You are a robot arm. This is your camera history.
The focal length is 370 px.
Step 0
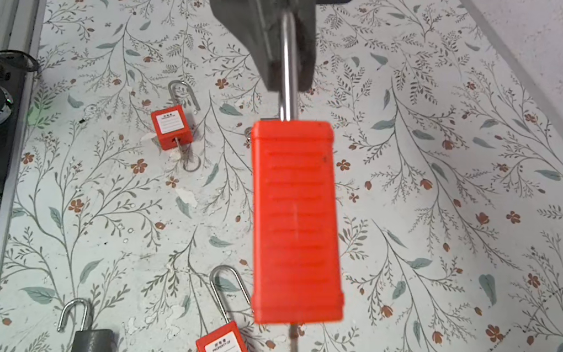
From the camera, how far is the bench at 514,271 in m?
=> roughly 0.401 meters
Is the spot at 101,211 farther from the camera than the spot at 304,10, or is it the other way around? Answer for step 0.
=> the spot at 101,211
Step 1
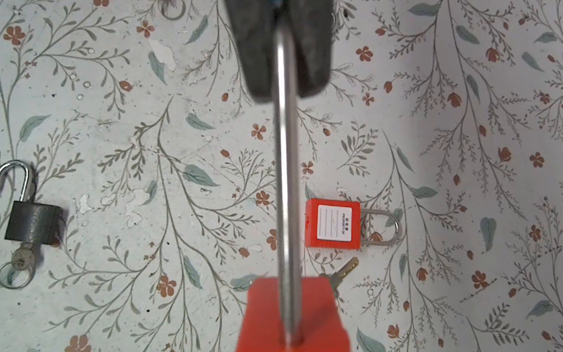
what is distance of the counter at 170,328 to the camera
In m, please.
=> roughly 0.295 meters
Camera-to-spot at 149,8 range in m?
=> roughly 0.350 meters
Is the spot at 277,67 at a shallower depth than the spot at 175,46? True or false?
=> true
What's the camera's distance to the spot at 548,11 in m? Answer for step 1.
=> roughly 0.432 meters
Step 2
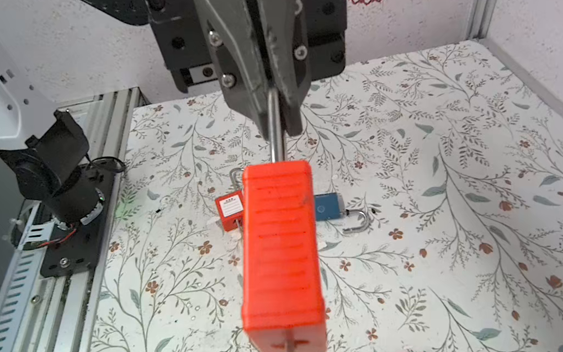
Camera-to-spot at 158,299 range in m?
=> roughly 0.449 meters
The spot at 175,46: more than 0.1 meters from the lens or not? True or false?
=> true
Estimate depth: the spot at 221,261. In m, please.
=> roughly 0.474 meters
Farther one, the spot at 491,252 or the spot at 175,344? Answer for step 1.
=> the spot at 491,252
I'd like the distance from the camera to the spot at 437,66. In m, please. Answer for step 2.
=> roughly 0.706 meters
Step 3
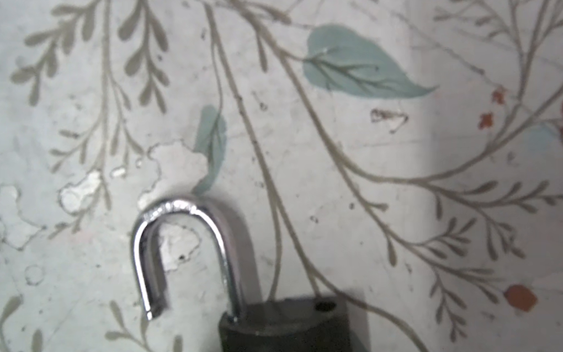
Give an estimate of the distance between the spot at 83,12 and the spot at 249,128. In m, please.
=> roughly 0.044 meters
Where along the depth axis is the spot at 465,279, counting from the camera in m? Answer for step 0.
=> roughly 0.394 meters
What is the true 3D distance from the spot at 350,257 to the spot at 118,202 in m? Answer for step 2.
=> roughly 0.355 meters
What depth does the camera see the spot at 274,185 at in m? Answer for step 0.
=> roughly 0.086 meters
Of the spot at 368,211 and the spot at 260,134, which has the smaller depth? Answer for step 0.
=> the spot at 260,134
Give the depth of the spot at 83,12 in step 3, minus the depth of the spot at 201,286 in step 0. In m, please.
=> -0.292 meters
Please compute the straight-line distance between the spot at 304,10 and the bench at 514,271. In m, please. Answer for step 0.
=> roughly 0.408 meters
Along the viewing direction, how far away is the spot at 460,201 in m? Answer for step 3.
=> roughly 0.094 meters
